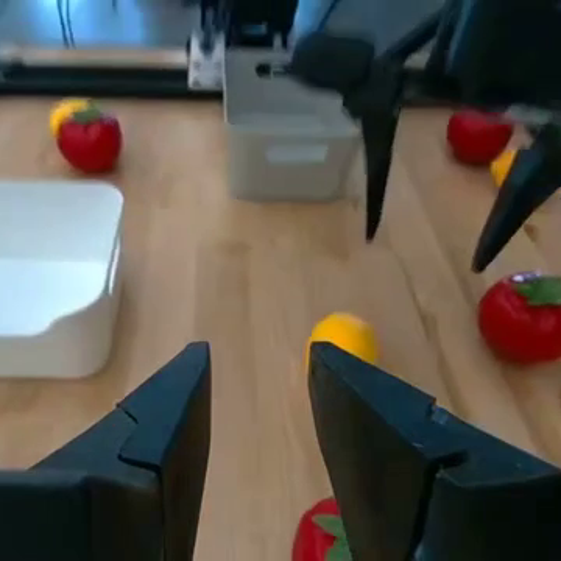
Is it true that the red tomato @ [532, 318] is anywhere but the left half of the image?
yes

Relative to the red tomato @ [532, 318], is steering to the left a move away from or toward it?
away from

